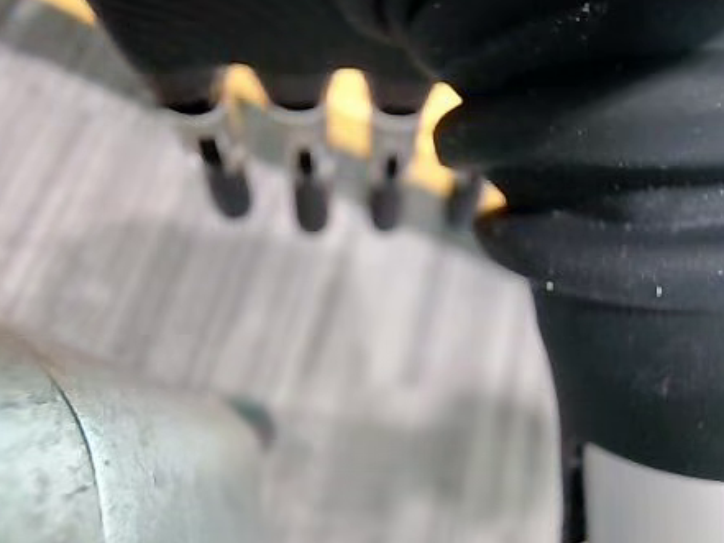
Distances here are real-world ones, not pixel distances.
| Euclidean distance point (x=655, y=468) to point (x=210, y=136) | 123 mm |
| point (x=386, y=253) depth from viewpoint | 577 mm |
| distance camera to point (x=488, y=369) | 576 mm |
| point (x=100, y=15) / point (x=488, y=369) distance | 548 mm |
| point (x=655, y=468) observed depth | 66 mm |
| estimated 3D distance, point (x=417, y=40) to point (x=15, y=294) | 494 mm |
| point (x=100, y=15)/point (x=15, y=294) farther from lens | point (x=15, y=294) |
